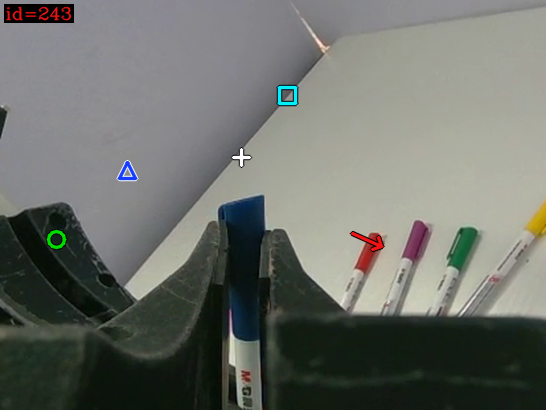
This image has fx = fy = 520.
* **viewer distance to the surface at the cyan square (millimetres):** 906
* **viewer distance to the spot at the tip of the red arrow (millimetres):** 492
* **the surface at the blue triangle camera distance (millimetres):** 770
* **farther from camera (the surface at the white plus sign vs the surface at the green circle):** surface at the white plus sign
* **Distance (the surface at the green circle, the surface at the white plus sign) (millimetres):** 601
